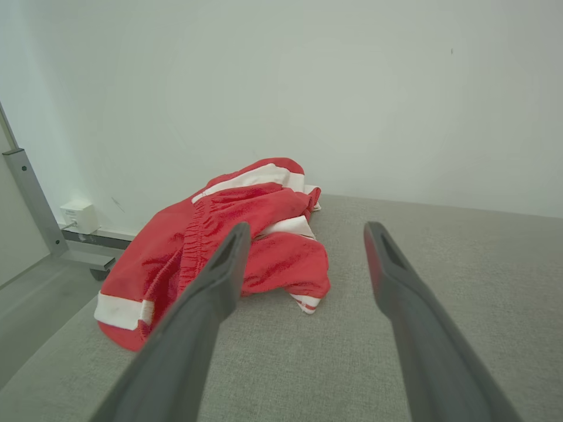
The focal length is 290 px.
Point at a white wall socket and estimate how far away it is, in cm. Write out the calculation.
Position in the image: (80, 216)
Edges: (73, 199), (88, 234)
Apparent span = sqrt((88 - 73)^2 + (234 - 199)^2) = 38 px
Actual span ≈ 11.7 cm
Depth = focal length * actual span / apparent span = 290 * 11.7 / 38 = 89.3 cm
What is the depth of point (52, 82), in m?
0.718
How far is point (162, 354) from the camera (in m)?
0.060
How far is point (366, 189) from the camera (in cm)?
66.8
